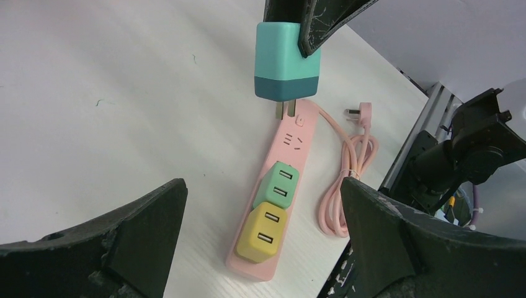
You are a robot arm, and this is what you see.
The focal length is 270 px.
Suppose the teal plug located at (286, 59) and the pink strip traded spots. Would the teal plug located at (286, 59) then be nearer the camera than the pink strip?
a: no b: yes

a: no

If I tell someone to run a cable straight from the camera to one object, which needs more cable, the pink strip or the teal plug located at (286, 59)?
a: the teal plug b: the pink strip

b: the pink strip

